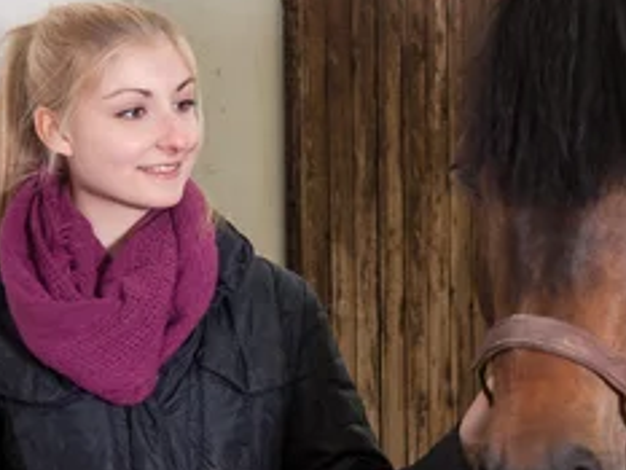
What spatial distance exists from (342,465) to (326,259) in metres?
1.57

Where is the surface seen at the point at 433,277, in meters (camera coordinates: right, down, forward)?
(0.26, 0.09, 4.55)

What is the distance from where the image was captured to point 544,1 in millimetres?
2374

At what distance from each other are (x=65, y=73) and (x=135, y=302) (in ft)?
0.99

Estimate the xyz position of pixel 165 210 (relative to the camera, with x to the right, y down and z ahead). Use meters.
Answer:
(-0.18, -0.03, 2.52)

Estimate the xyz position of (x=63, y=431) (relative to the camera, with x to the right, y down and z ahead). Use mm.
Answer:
(-284, 224, 2405)

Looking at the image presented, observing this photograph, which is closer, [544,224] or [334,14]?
[544,224]

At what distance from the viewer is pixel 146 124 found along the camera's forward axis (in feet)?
8.06

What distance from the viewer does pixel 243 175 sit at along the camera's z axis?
155 inches

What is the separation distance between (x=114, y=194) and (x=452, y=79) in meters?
2.21

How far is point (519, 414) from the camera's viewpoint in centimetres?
222

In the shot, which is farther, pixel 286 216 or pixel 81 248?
pixel 286 216

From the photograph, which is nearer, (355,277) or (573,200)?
(573,200)

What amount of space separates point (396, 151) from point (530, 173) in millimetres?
2116

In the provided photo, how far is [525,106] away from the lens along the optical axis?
232cm

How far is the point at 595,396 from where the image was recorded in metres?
2.23

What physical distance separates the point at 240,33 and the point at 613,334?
1.79 m

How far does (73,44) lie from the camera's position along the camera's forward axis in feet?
8.21

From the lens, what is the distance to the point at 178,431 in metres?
2.45

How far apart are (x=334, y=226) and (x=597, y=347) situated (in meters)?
1.95

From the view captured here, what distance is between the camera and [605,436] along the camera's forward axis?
2.23 m
